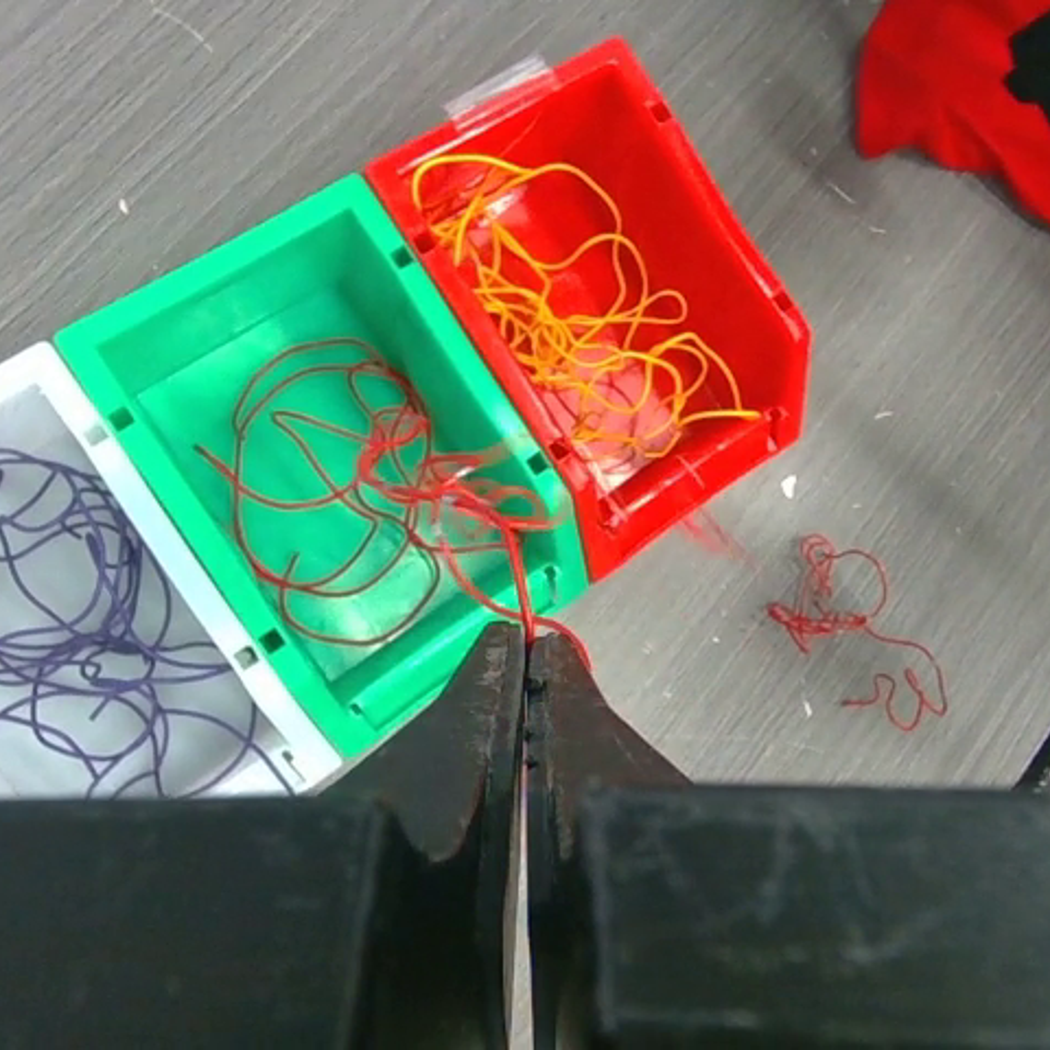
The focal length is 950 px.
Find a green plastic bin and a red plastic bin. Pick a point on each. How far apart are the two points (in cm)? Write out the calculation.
Green plastic bin: at (313, 278), depth ~ 38.1 cm
Red plastic bin: at (585, 114), depth ~ 38.4 cm
Gap across the image ~ 12.9 cm
Depth gap = 38.4 - 38.1 = 0.3 cm
Straight-line distance = sqrt(gap across the image**2 + depth gap**2) = sqrt(12.9**2 + 0.3**2) = 12.9 cm
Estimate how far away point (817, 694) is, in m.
0.45
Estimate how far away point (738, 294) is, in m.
0.39
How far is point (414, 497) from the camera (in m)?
0.40
